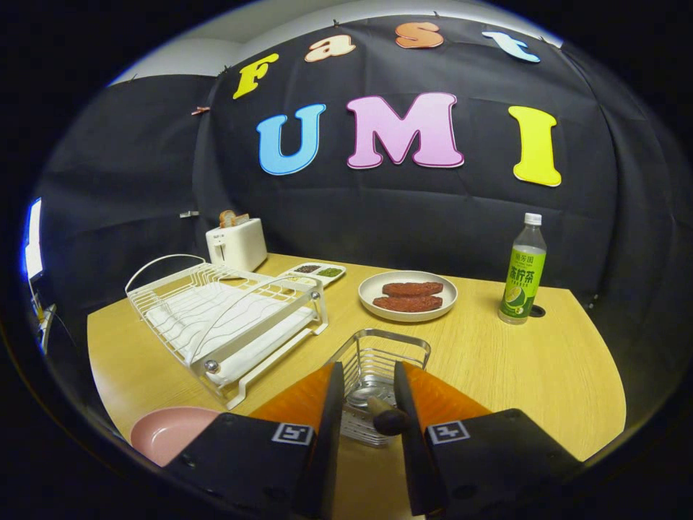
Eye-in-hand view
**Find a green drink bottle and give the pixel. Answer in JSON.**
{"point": [522, 274]}

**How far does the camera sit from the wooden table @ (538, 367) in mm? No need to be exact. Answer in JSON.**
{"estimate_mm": 207}

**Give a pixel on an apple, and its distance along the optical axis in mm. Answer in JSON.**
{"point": null, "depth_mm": null}

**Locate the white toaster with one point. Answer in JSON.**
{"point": [237, 244]}

